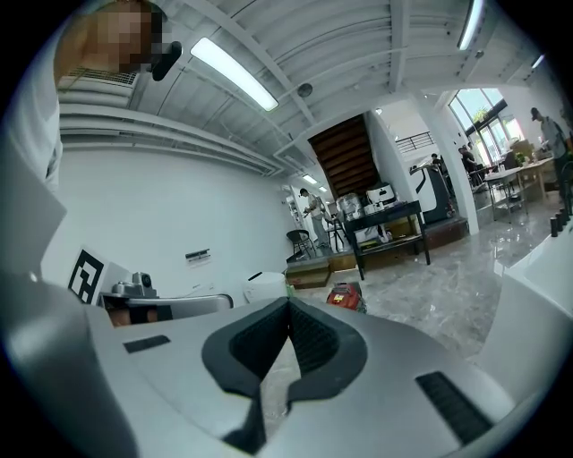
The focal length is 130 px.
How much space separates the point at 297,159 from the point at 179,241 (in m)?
3.29

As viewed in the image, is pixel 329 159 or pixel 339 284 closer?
pixel 339 284

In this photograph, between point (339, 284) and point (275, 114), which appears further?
point (275, 114)

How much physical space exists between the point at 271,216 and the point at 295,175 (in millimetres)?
2000

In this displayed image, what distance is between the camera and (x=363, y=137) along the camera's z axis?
2459 mm

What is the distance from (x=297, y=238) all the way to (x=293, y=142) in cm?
202.6

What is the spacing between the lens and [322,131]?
2.43 m

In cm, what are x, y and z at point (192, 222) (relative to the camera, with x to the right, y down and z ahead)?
(-122.1, -9.9, 151.3)

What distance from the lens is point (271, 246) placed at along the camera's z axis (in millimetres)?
2724

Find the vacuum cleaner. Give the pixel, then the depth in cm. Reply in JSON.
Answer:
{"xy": [346, 296], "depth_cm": 83.0}

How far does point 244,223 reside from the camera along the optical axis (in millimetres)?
2291

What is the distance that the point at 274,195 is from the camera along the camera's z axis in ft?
11.22

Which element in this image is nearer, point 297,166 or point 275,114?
point 275,114

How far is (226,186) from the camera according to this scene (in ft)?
7.09

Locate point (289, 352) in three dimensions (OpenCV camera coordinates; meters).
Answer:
(0.008, 1.034, 0.902)

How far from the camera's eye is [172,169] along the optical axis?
1.38m

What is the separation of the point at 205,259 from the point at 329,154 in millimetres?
3264

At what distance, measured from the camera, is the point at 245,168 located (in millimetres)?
2736
